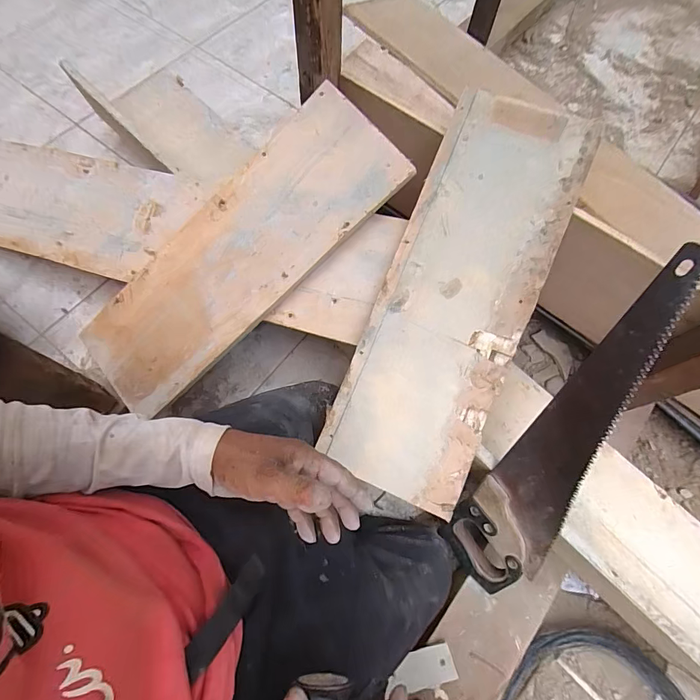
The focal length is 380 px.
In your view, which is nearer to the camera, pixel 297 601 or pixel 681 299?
pixel 681 299

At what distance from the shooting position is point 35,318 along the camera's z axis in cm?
75.5

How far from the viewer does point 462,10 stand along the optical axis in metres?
1.209

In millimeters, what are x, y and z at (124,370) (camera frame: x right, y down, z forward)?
(-365, 34, 621)

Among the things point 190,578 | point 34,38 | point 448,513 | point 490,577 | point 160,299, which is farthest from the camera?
point 34,38

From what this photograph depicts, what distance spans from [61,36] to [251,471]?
133.4cm

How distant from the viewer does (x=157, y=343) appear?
2.011 ft

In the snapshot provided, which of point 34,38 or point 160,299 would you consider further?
point 34,38

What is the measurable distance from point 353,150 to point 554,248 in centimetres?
31.3

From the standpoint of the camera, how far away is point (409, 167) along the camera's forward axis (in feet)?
1.750

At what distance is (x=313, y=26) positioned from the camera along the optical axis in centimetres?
51.7

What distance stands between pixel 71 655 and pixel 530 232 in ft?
1.996

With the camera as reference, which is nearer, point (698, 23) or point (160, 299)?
point (160, 299)

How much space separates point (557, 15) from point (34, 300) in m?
1.587

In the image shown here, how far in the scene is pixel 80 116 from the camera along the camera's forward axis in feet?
2.995

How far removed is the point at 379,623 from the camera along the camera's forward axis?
1.430 ft

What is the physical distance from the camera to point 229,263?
0.591 metres

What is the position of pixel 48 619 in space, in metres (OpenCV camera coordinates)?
(-0.183, 0.163, 0.232)

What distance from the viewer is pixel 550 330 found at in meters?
0.787

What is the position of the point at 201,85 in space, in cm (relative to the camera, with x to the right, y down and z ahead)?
(-40.9, -73.0, 105.7)

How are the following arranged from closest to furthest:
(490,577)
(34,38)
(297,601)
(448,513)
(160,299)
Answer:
1. (297,601)
2. (448,513)
3. (490,577)
4. (160,299)
5. (34,38)

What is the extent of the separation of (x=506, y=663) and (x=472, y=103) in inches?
31.15

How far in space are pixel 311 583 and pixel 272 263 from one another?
0.427 m
